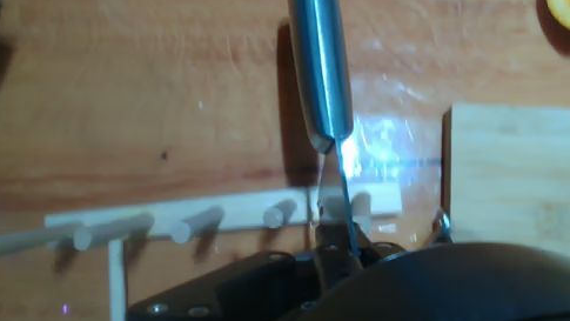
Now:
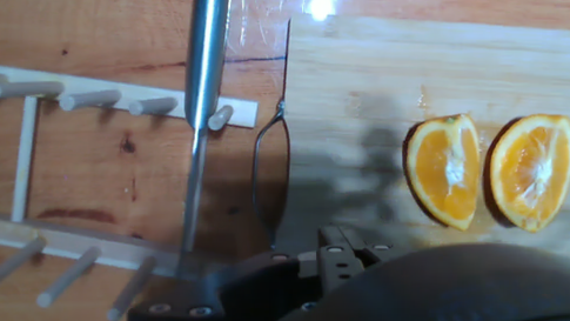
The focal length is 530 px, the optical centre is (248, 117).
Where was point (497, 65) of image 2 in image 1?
out of view
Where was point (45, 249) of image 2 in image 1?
out of view
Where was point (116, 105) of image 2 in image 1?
[221, 225]
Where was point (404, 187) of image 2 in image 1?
out of view
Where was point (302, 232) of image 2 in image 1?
out of view
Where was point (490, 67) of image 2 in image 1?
out of view
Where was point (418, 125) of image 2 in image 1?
out of view
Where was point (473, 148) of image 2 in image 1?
out of view
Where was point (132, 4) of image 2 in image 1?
[247, 100]
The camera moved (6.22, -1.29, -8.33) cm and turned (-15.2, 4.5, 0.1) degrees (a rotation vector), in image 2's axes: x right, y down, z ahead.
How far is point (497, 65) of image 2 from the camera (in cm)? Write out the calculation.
Match in image 1: out of view, so can't triangulate
Estimated depth ≈ 38.3 cm
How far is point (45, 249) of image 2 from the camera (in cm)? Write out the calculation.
Match in image 1: out of view, so can't triangulate
Estimated depth ≈ 41.0 cm
